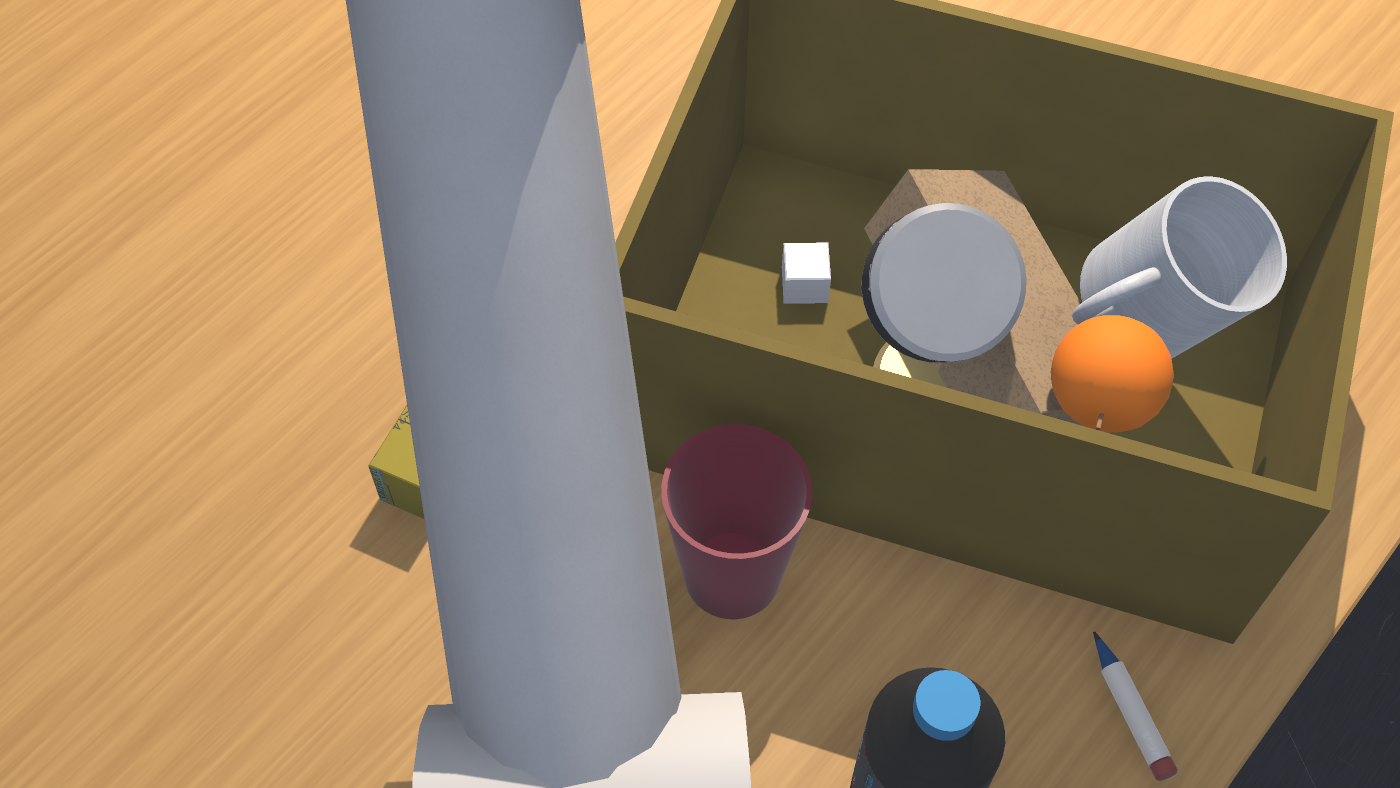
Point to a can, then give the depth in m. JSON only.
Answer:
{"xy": [944, 283], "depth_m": 0.904}

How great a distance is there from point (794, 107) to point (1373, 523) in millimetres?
435

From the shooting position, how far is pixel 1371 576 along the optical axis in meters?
0.98

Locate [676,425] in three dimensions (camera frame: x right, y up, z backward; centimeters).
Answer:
(-1.3, -1.8, -95.9)

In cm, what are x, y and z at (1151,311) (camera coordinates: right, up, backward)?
(24.8, 4.5, -93.3)

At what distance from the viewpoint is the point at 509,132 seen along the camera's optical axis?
1.411ft

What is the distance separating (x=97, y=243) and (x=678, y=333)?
1.465 feet

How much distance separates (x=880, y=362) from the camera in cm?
101.3

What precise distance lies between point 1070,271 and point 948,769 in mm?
401

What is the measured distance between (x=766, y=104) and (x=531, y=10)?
2.211ft

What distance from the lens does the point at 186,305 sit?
3.529 ft

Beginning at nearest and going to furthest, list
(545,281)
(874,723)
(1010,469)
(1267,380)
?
(545,281), (874,723), (1010,469), (1267,380)

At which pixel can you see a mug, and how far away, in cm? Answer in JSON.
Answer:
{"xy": [1205, 250], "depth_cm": 98.5}

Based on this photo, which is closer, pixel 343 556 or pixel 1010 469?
pixel 1010 469

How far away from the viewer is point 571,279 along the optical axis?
0.44 metres

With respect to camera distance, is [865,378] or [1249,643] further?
[1249,643]

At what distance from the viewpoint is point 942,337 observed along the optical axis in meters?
0.90

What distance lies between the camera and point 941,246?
2.965ft

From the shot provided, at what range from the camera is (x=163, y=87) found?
116.6cm
